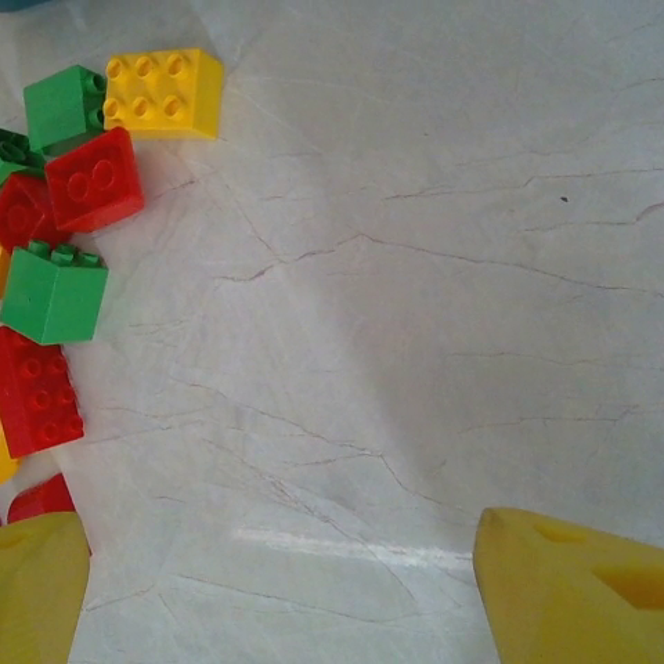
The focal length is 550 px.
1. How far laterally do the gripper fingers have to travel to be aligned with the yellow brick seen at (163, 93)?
4.6 centimeters left
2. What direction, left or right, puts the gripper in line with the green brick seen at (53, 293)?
Left
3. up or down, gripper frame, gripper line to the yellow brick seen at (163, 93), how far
6.3 centimeters up
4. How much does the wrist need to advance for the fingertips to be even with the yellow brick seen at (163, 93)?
17.5 centimeters
